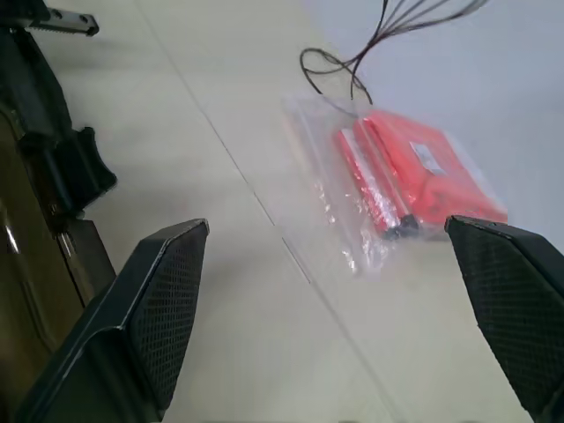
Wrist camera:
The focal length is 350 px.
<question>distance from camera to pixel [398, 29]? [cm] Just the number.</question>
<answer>63.3</answer>
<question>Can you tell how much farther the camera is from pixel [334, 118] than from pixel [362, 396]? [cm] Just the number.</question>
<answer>21.7</answer>
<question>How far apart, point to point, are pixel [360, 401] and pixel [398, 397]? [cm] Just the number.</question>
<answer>4.9</answer>
